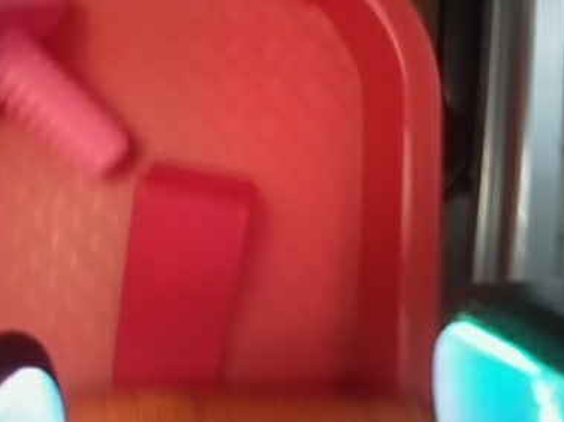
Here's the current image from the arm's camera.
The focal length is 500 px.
**Find the depth of the spot at pixel 201,259. (in millimeters)**
126 mm

**How far does the spot at pixel 153,145 lie from the point of view of this shot? (in millimeters)**
145 mm

**How far off is the spot at pixel 289,187 from whoever took this picture? (in millimeters)**
147 mm

**Depth reading at the spot at pixel 463,157? (in millimeters)**
149 mm

